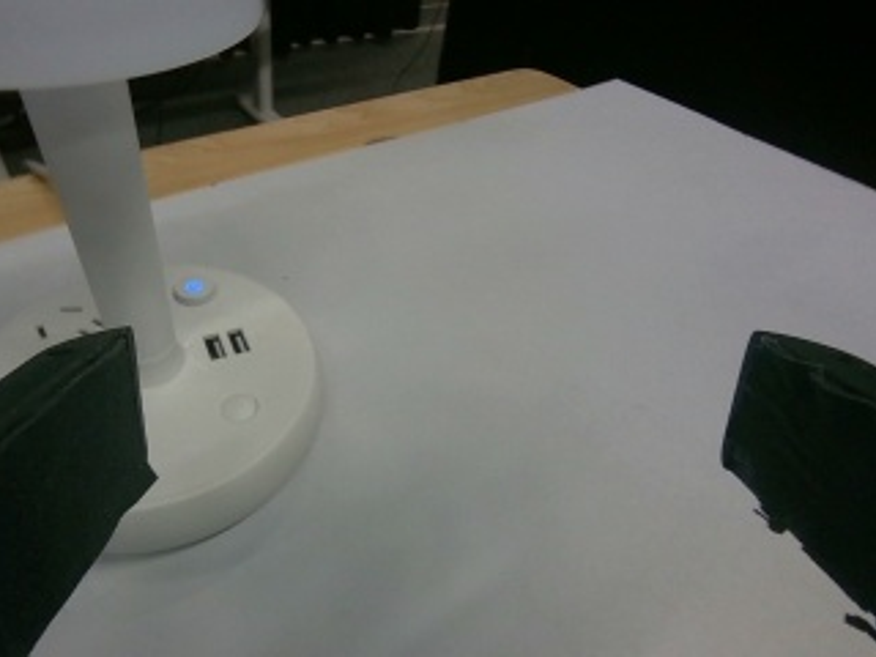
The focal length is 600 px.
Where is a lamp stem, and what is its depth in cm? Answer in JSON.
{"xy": [80, 116], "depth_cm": 13.6}
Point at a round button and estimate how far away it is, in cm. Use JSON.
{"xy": [239, 406], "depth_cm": 19.6}
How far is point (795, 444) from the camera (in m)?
0.075
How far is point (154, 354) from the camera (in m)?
0.192
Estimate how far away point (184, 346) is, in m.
0.212
